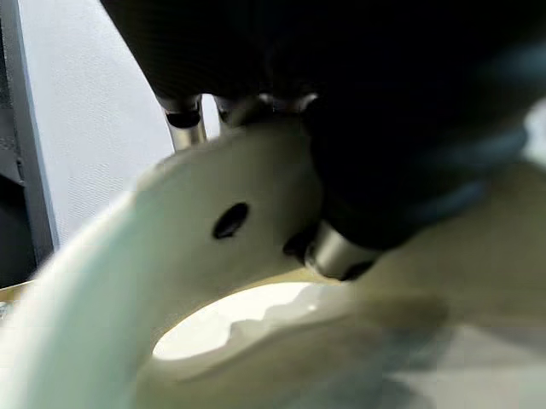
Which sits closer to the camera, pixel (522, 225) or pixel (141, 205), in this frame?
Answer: Pixel (141, 205)
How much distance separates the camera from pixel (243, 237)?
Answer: Roughly 4.2 inches
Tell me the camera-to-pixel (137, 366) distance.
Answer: Roughly 3.7 inches
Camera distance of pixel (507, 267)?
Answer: Roughly 4.2 inches
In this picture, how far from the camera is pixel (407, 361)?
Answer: Roughly 4.4 inches
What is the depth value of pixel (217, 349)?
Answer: Roughly 4.7 inches
